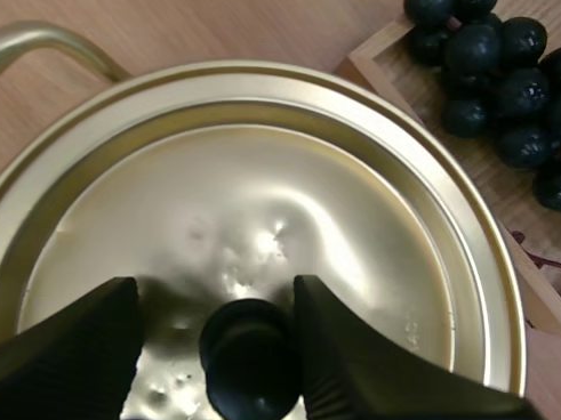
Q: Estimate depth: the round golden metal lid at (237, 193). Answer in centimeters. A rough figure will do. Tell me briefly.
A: Depth: 13cm.
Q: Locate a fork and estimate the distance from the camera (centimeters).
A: I can't find the fork in this picture.
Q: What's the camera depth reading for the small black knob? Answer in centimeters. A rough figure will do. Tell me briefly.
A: Somewhere near 11cm.
